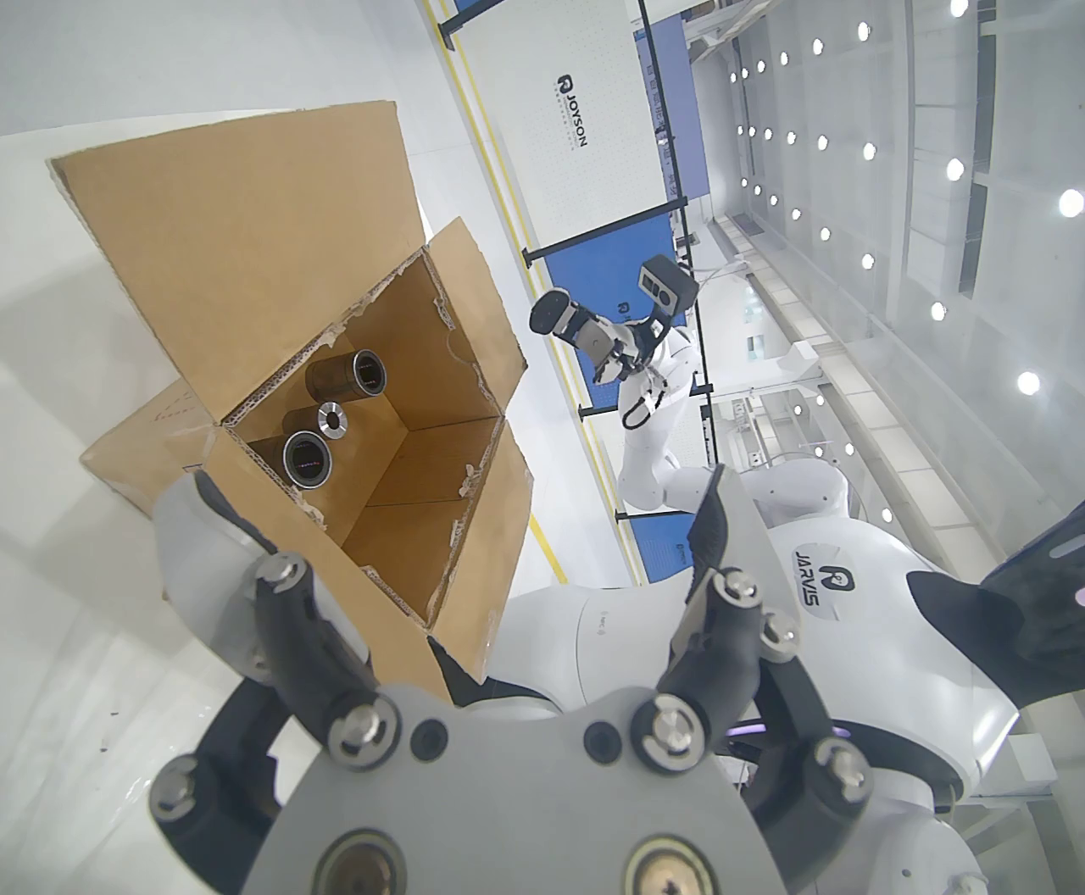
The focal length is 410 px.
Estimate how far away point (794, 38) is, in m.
4.625
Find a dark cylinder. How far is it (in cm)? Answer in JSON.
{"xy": [325, 418], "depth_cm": 39.6}
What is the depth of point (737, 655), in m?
0.070
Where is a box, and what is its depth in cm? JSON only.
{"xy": [265, 243], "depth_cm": 21.4}
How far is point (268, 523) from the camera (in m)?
0.217
